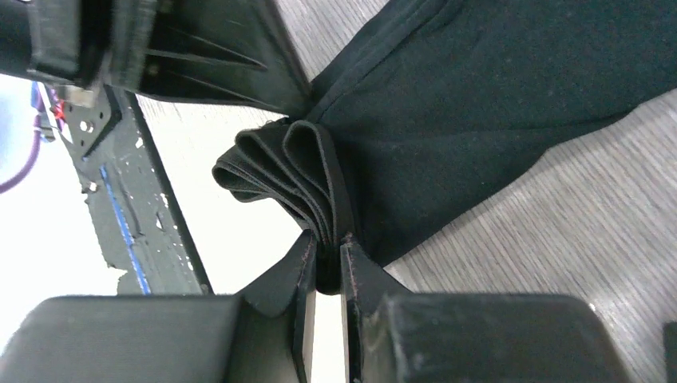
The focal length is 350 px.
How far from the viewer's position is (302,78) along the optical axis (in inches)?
6.34

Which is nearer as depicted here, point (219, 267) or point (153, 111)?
point (219, 267)

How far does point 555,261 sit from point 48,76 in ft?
0.627

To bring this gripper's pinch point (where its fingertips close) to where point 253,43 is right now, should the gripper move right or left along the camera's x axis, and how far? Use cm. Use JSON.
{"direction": "left", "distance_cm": 2.9}

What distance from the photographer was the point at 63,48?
0.101 meters

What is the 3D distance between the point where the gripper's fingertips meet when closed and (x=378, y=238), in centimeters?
3.0

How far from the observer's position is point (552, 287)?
13.8cm

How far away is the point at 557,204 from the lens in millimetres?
137

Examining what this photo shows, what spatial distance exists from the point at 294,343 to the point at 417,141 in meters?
0.115

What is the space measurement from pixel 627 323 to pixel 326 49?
183 millimetres

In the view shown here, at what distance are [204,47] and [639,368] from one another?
0.202 meters

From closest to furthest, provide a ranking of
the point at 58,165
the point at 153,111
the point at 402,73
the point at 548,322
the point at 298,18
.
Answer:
the point at 548,322 → the point at 402,73 → the point at 298,18 → the point at 153,111 → the point at 58,165

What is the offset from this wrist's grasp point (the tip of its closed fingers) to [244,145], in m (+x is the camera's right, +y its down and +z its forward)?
(-0.034, -0.039, -0.007)

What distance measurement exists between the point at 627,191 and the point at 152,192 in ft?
0.958

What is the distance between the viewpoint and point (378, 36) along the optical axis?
16.8cm

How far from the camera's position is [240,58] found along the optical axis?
5.58 inches

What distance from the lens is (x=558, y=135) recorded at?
132 millimetres

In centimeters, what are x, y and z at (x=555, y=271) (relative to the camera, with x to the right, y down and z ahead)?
(8.9, 3.0, 13.7)

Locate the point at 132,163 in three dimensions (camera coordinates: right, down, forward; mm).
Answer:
(-168, -27, 287)

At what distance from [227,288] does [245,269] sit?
2.3 cm

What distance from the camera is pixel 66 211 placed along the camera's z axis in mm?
345

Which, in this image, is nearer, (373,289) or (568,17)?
(373,289)

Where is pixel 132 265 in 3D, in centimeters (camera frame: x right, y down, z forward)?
(-16.9, 5.8, 28.6)

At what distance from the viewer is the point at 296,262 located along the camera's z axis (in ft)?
0.341

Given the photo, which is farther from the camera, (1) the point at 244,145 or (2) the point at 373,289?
(1) the point at 244,145

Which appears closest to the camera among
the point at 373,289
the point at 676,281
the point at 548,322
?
the point at 548,322

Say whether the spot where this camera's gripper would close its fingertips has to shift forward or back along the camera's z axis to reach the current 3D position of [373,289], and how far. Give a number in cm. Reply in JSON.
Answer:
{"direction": "back", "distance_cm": 6.6}
